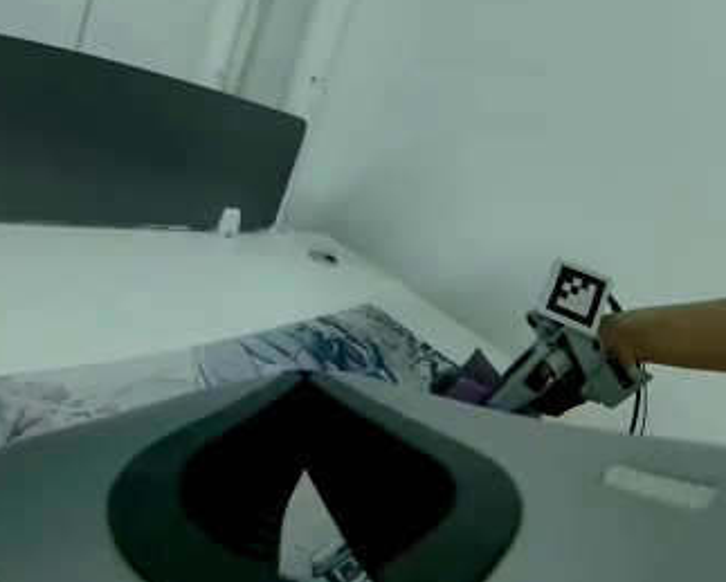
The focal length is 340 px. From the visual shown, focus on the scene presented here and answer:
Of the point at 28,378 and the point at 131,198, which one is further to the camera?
the point at 131,198

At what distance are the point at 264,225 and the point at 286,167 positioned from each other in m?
0.13

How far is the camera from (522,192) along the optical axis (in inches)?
24.72

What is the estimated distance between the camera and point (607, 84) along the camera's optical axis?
512 millimetres

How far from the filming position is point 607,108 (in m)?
0.53

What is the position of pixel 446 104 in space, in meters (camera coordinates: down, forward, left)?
(-0.383, 0.644, -0.188)

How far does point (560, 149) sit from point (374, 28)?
50.5 centimetres

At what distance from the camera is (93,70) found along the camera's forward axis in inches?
10.77

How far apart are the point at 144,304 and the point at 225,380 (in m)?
0.14

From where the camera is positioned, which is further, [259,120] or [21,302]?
[259,120]

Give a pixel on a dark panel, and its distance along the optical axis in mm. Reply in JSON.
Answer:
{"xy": [28, 129], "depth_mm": 256}

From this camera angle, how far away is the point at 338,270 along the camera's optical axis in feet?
2.20

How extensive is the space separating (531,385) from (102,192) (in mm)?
597

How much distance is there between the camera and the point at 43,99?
0.25 meters

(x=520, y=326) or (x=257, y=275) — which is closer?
(x=257, y=275)

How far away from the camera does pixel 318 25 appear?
53.0 cm

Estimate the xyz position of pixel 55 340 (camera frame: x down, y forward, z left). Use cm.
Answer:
(6.1, 24.0, 27.6)

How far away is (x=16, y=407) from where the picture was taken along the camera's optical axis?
17.6 centimetres
